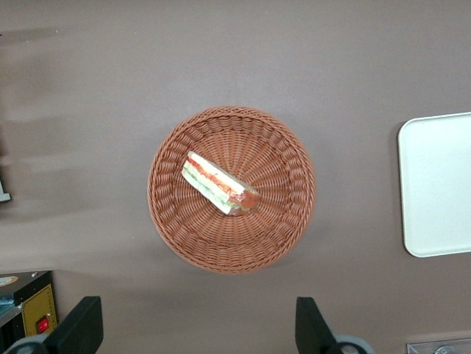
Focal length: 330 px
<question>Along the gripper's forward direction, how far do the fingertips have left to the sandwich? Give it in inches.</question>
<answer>About 14.4 in</answer>
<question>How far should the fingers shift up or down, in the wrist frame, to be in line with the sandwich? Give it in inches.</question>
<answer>Up by 0.5 in</answer>
